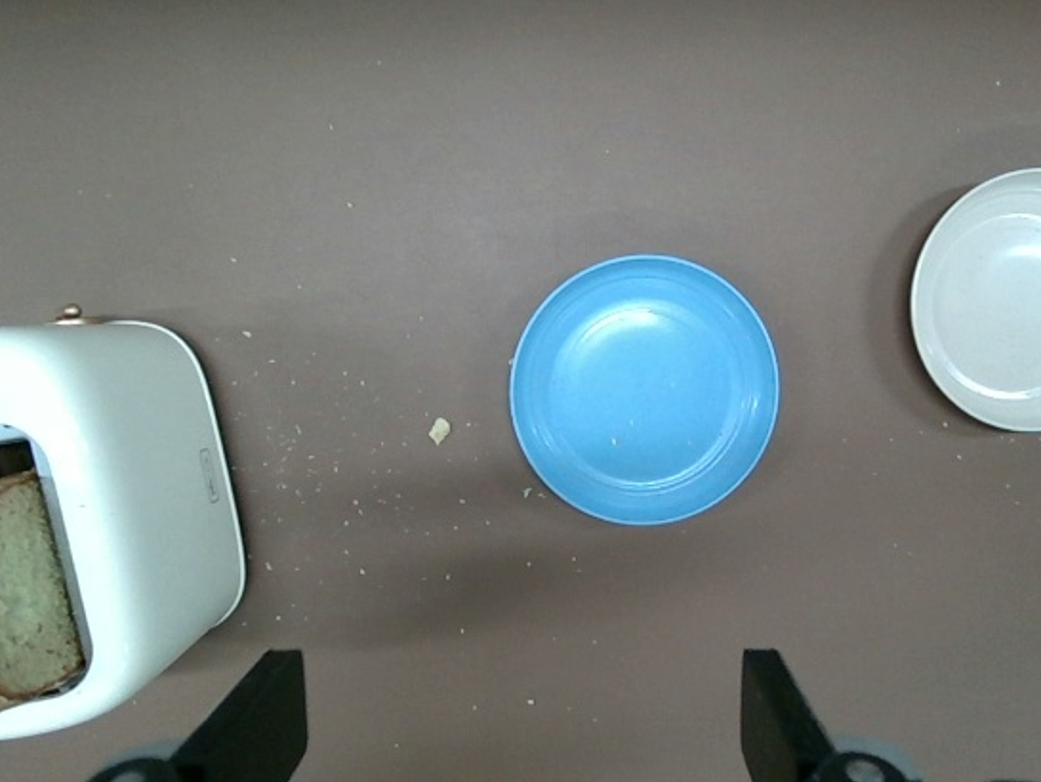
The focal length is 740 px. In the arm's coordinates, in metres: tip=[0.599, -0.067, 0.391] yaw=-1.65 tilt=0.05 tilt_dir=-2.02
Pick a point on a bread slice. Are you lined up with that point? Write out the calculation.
Bread slice: pixel (18, 636)
Spot straight below the gripper: (535, 416)
Offset right in the image ≈ -0.252 m
Offset up in the image ≈ -0.075 m
Image right, in the arm's axes = (cos(yaw), sin(yaw)) = (cos(-1.65), sin(-1.65)) = (-0.079, -0.997)
Image up, in the arm's axes = (-sin(yaw), cos(yaw)) = (0.997, -0.079)
Move = offset right * image right + offset up * image up = -0.252 * (-0.079, -0.997) + (-0.075) * (0.997, -0.079) = (-0.055, 0.257) m
Target = tip + move = (0.599, -0.067) + (-0.055, 0.257) = (0.544, 0.190) m
Length of the move = sqrt((-0.055)^2 + 0.257^2) = 0.263 m
Lined up (within 0.02 m)? 0.263 >= 0.02, so no
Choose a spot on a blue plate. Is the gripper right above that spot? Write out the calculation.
Blue plate: pixel (645, 369)
Spot straight below the gripper: (535, 416)
Offset right in the image ≈ 0.083 m
Offset up in the image ≈ 0.033 m
Image right, in the arm's axes = (cos(yaw), sin(yaw)) = (cos(-1.65), sin(-1.65)) = (-0.079, -0.997)
Image up, in the arm's axes = (-sin(yaw), cos(yaw)) = (0.997, -0.079)
Move = offset right * image right + offset up * image up = 0.083 * (-0.079, -0.997) + 0.033 * (0.997, -0.079) = (0.026, -0.085) m
Target = tip + move = (0.599, -0.067) + (0.026, -0.085) = (0.625, -0.152) m
Length of the move = sqrt(0.026^2 + (-0.085)^2) = 0.089 m
Lined up (within 0.02 m)? 0.089 >= 0.02, so no
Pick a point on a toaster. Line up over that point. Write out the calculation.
Toaster: pixel (94, 405)
Spot straight below the gripper: (535, 416)
Offset right in the image ≈ -0.237 m
Offset up in the image ≈ 0.031 m
Image right, in the arm's axes = (cos(yaw), sin(yaw)) = (cos(-1.65), sin(-1.65)) = (-0.079, -0.997)
Image up, in the arm's axes = (-sin(yaw), cos(yaw)) = (0.997, -0.079)
Move = offset right * image right + offset up * image up = -0.237 * (-0.079, -0.997) + 0.031 * (0.997, -0.079) = (0.050, 0.234) m
Target = tip + move = (0.599, -0.067) + (0.050, 0.234) = (0.649, 0.167) m
Length of the move = sqrt(0.050^2 + 0.234^2) = 0.239 m
Lined up to begin with (within 0.02 m)? 0.239 >= 0.02, so no
